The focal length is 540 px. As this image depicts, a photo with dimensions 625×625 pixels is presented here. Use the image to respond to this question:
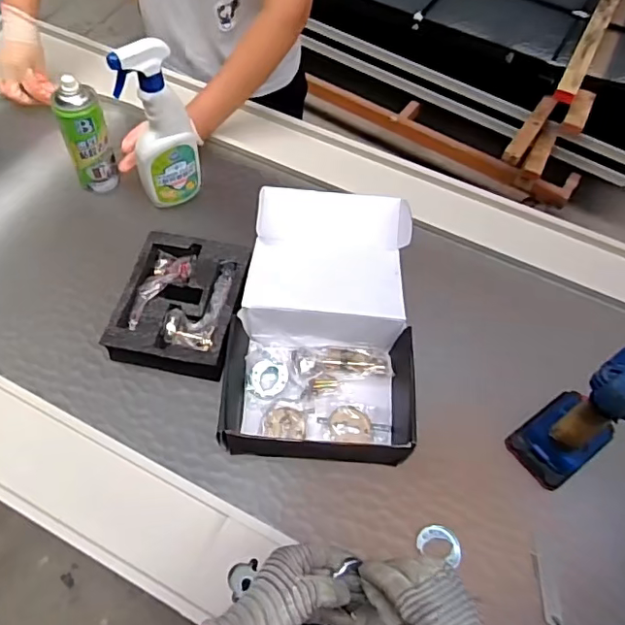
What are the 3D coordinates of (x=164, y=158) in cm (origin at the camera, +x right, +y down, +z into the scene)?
(-21.9, -22.6, 79.1)

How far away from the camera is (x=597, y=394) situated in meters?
0.537

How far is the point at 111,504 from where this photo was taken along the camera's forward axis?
626mm

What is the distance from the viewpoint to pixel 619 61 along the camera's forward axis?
6.166 ft

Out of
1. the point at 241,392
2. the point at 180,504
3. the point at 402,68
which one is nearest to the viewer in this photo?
the point at 180,504

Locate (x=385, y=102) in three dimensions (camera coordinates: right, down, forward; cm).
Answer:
(27.8, -80.6, 209.8)

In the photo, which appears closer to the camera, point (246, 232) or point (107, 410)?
point (107, 410)

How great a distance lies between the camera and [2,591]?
1.339m

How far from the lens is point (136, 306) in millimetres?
706

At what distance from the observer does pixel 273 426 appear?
0.658 m

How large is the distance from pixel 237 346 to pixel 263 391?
72mm

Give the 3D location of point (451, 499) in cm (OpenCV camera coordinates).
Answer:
(16.5, 22.3, 65.3)

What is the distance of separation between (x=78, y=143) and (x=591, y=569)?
882 millimetres

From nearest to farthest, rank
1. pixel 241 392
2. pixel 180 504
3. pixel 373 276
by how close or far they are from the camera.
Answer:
pixel 180 504 < pixel 241 392 < pixel 373 276

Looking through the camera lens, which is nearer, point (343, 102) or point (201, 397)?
point (201, 397)

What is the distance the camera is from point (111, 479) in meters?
0.640

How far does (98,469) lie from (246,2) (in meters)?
0.784

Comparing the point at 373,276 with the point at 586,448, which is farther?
the point at 373,276

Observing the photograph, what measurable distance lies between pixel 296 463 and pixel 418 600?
244 millimetres

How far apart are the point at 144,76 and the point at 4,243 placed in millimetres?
330

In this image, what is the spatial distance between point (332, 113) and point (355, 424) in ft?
5.880

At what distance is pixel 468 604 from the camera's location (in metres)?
0.480

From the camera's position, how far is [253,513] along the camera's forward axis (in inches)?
24.55
